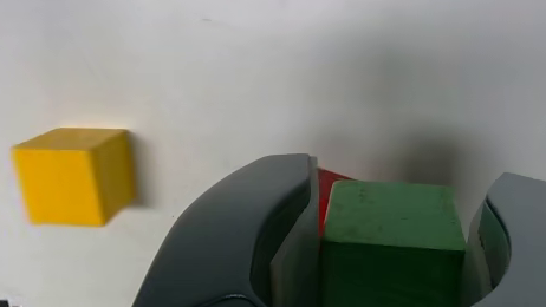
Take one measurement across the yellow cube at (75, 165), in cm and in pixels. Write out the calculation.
True size ≈ 5.4 cm
Edges: (75, 128), (75, 226)
Apparent size = 226 − 128 = 98 px
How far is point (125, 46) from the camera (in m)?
0.234
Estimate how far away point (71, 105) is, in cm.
24.9
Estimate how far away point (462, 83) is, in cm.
22.6
